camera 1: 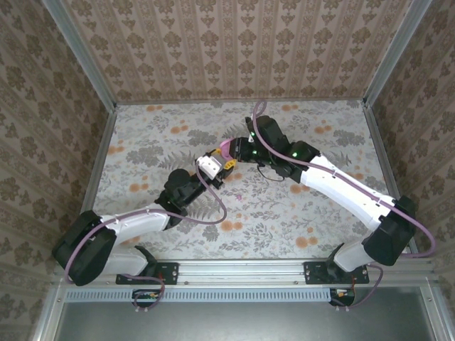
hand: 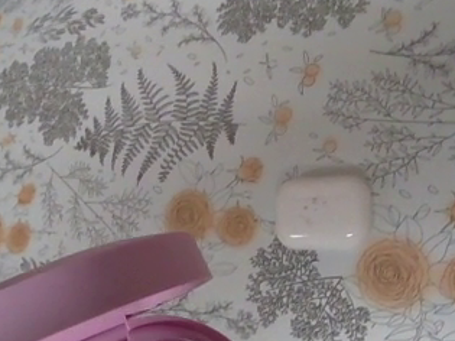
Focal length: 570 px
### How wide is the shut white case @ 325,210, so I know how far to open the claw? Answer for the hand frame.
5.6 cm

